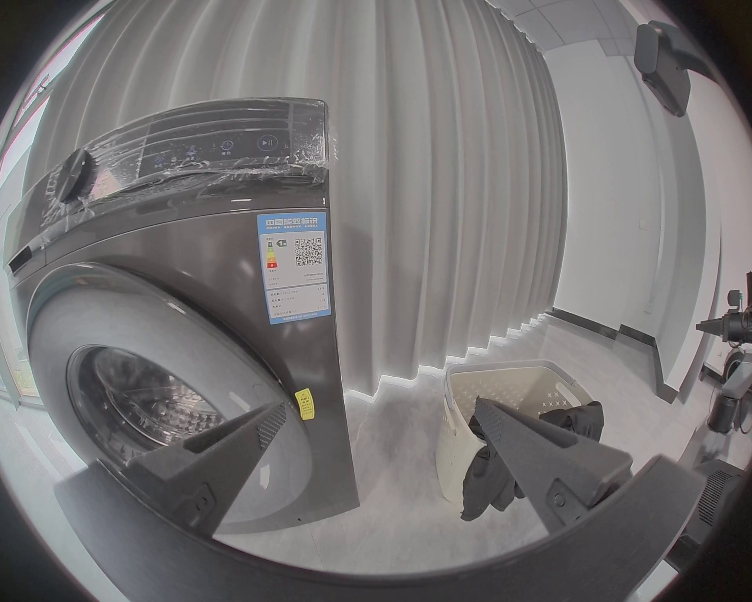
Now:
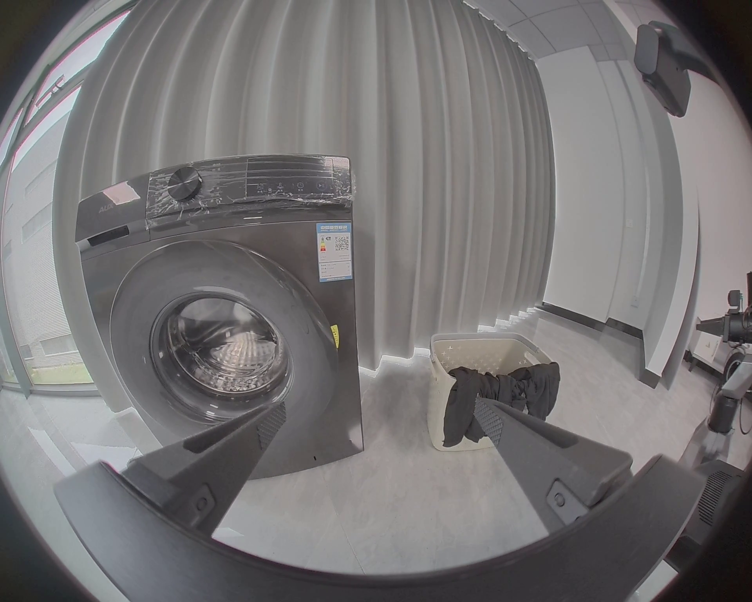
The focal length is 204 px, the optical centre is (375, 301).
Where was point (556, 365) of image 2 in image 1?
[597, 404]
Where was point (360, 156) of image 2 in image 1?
[354, 137]
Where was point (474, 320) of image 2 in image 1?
[485, 331]
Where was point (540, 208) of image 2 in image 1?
[553, 206]
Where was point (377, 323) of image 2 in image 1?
[376, 342]
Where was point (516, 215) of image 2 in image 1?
[531, 213]
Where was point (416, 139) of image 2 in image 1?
[424, 119]
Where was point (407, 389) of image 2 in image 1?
[412, 421]
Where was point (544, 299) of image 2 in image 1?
[554, 304]
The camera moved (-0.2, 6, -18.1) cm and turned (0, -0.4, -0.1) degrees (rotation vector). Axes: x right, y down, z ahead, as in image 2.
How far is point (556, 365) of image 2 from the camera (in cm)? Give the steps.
Match in image 1: (597, 404)
Lens distortion: too large to triangulate
Depth ~ 46.2 cm
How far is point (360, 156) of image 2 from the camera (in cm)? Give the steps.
Match in image 1: (354, 137)
Lens distortion: too large to triangulate
Depth ~ 73.4 cm
